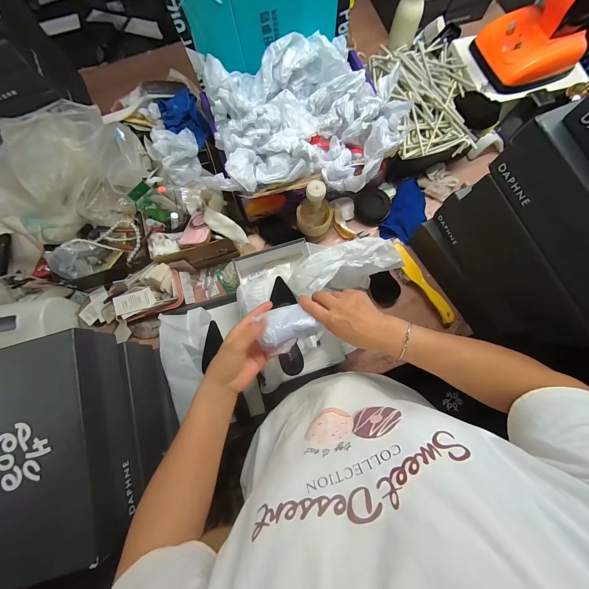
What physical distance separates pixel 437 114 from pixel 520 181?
15.19 inches

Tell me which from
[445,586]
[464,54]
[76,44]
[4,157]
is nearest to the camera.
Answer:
[445,586]

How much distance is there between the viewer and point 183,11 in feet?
1.584

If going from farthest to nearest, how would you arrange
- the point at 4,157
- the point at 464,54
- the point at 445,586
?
1. the point at 464,54
2. the point at 4,157
3. the point at 445,586

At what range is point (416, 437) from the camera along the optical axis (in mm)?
240

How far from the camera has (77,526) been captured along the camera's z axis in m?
0.321

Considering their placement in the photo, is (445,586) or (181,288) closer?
(445,586)

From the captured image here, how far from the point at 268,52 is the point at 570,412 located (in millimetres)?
737

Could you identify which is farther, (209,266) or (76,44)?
(76,44)

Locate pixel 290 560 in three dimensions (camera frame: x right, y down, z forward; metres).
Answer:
(-0.003, 0.193, 0.190)

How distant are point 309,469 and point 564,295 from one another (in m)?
0.443

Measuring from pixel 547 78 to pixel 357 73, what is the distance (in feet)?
1.543

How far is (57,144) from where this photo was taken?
0.516m

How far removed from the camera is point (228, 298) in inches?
24.92

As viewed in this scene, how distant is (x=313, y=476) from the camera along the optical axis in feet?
0.796

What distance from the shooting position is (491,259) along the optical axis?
49.7cm

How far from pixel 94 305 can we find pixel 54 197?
24.6cm

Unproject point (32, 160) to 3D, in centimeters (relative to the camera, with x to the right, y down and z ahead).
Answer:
(-52.4, -26.9, 52.4)

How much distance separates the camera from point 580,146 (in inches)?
12.63

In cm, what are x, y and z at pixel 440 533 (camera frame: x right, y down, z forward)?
(9.6, 15.8, 17.3)

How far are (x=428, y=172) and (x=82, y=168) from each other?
2.748ft

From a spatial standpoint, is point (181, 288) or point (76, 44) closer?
point (181, 288)

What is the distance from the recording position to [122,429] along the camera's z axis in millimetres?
416
